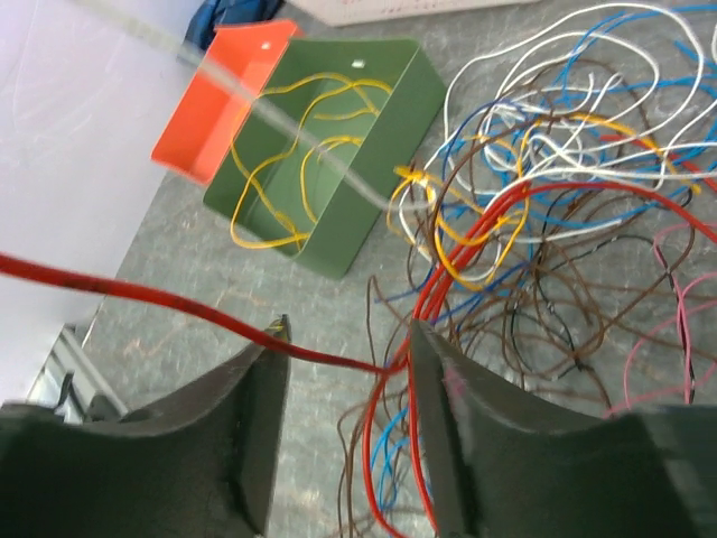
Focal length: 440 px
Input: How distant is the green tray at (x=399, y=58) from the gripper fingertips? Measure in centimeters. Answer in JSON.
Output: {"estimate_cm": 29.9}
